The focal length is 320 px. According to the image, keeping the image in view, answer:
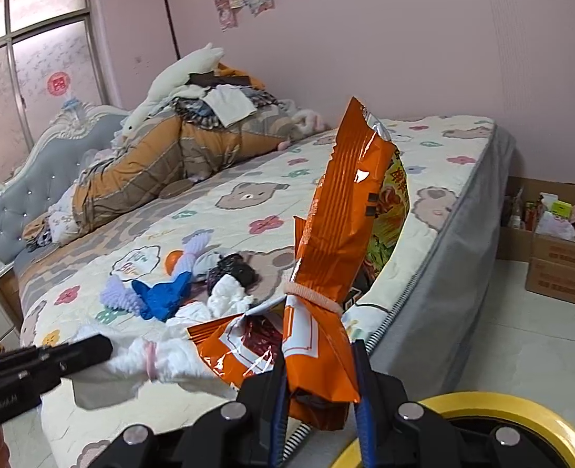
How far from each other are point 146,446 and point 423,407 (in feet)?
0.24

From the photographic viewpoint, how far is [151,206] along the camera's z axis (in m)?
1.36

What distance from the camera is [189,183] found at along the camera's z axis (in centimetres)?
146.9

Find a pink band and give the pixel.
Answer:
(150,357)

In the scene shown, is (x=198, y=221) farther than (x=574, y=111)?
No

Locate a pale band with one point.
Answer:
[316,297]

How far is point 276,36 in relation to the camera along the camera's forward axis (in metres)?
1.81

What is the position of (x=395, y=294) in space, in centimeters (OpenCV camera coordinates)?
(14.3, 7.9, 40.7)

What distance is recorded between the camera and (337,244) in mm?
123

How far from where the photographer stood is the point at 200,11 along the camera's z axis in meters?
2.05

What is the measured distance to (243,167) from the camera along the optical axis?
1511 mm

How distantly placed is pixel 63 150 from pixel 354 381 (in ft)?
7.72

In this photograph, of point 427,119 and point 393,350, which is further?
point 427,119

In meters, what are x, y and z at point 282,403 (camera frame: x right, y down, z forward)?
(-0.002, 0.047, 0.082)

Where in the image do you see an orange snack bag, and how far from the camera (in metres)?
(352, 220), 0.122 metres

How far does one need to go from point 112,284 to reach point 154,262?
5.69 inches

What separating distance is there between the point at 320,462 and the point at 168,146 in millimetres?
1457

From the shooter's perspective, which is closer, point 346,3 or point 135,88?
point 346,3

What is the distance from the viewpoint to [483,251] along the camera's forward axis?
67.6 cm

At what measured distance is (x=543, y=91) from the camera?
1036 millimetres
